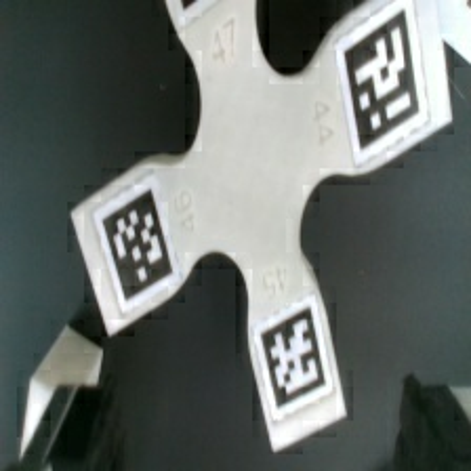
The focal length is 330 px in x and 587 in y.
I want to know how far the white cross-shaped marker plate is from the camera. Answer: 11cm.
